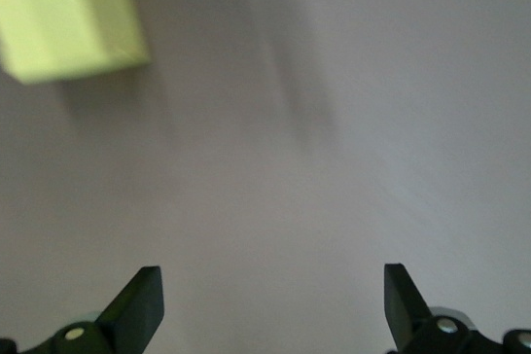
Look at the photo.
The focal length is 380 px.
Which vertical edge of the picture, left or right, is furthest from the yellow block seen at 63,13?
right

Is the yellow block seen at 63,13 closer to the left or right edge of the photo?
left

